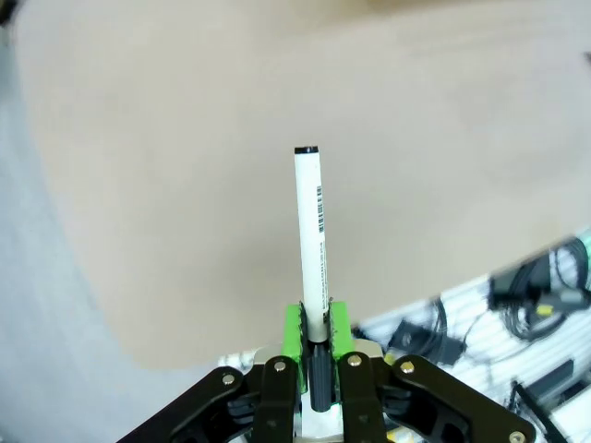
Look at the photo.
<question>Is distance camera to point (x=123, y=57) smaller than 0.7 metres? Yes or no?</question>
<answer>yes</answer>
<question>How far away from the viewer does the marker at (x=311, y=240) sit? Round it.</question>
<answer>approx. 0.13 metres</answer>
<question>Estimate the distance between the camera and point (x=404, y=314). Round it.</question>
<answer>approx. 0.54 metres</answer>
<question>How far apart are point (x=123, y=57) and the marker at (x=311, y=240) in real space, point to point? Round it.</question>
<answer>approx. 0.35 metres</answer>
<question>Is point (x=407, y=373) nearer the camera than point (x=254, y=77), or is it the reverse?</question>
<answer>point (x=407, y=373)</answer>
<question>Compute the depth of point (x=280, y=322) in camera coordinates. Round it.</question>
<answer>approx. 0.39 metres</answer>
